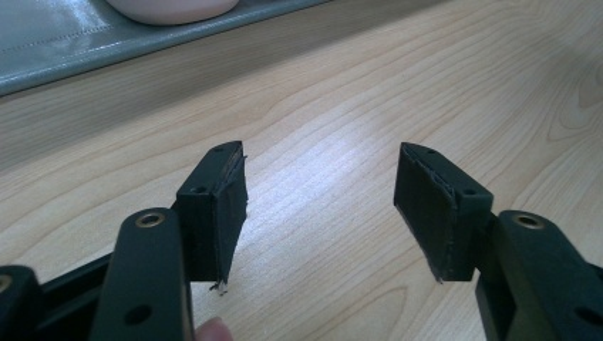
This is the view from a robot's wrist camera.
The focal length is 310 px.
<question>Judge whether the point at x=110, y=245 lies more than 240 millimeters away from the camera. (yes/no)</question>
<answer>no</answer>
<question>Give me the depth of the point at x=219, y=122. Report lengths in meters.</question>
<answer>0.178 meters</answer>
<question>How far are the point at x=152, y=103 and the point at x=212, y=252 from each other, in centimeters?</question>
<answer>12.5 centimeters</answer>
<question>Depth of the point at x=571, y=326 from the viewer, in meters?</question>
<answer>0.047 meters</answer>
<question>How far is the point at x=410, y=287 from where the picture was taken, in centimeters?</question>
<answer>15.3 centimeters</answer>
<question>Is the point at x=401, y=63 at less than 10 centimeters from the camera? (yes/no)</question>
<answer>no</answer>
